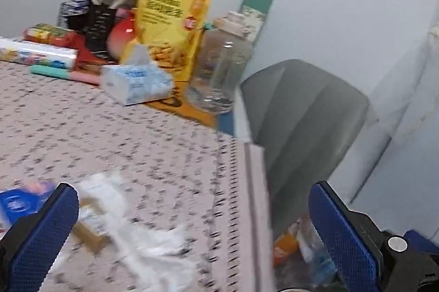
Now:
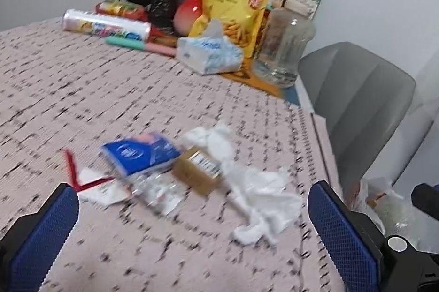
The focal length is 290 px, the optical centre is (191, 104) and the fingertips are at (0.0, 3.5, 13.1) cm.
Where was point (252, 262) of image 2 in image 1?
out of view
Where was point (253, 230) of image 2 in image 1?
out of view
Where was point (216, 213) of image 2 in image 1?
[105, 272]
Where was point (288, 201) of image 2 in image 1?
[179, 267]
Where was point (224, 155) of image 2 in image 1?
[115, 209]
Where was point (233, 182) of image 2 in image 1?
[122, 240]
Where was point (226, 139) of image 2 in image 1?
[118, 191]
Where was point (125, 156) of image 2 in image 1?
[11, 208]
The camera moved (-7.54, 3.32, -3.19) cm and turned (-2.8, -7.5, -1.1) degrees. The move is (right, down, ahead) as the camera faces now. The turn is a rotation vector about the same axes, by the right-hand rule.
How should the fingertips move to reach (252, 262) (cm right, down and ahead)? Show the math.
In image 1: out of view, so can't triangulate
Estimated depth ≈ 22.8 cm
Right of the camera ≈ 5.5 cm
Down from the camera ≈ 14.2 cm
Offset = (right, down, depth) − fingertips = (5.5, 14.2, 22.8) − (0.0, 3.5, 13.1) = (5.5, 10.7, 9.7) cm
Is that point where the fingertips would close? no
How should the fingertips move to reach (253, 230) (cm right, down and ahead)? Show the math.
In image 1: out of view, so can't triangulate
Estimated depth ≈ 25.1 cm
Right of the camera ≈ 5.9 cm
Down from the camera ≈ 11.9 cm
Offset = (right, down, depth) − fingertips = (5.9, 11.9, 25.1) − (0.0, 3.5, 13.1) = (5.9, 8.4, 12.0) cm
Is that point where the fingertips would close? no
